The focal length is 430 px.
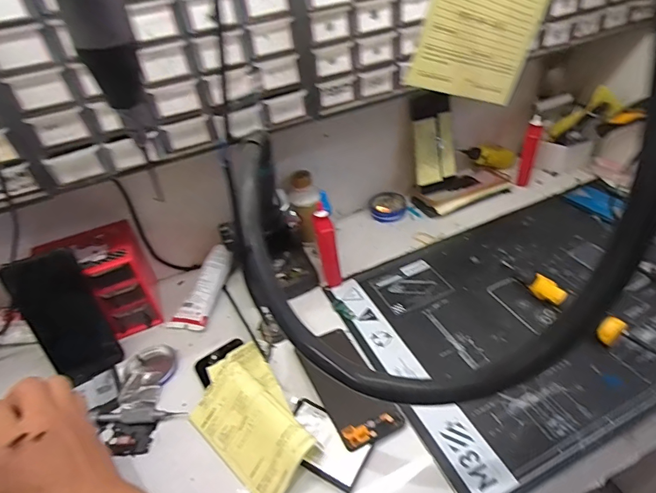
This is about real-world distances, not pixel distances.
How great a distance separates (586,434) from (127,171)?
1.737 ft

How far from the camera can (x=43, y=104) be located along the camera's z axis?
393mm

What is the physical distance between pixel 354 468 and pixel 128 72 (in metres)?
0.381

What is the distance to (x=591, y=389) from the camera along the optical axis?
45.1cm

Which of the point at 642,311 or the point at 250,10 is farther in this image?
the point at 642,311

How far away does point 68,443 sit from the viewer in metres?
0.332

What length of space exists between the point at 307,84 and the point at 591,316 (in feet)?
1.210

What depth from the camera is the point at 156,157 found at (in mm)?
442

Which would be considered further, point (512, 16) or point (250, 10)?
point (250, 10)

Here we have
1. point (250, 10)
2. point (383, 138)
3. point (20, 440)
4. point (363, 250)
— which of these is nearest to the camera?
point (20, 440)

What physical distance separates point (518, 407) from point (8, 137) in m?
0.561

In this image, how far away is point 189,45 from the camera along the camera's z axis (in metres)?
0.414

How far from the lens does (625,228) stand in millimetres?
195

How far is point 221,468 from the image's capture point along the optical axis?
438mm

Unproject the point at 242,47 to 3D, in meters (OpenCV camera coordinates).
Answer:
(-0.085, -0.199, 0.426)

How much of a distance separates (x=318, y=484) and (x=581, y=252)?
481 millimetres

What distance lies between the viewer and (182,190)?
0.636 m

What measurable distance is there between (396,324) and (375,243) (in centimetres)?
17.3

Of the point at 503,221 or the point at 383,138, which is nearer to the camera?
the point at 503,221

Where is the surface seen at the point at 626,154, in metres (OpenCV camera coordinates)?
(0.523, -0.161, 0.746)

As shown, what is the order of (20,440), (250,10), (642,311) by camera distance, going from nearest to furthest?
(20,440), (250,10), (642,311)

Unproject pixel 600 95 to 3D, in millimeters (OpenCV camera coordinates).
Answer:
(439, -243, 685)

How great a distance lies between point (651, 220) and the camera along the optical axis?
0.189m
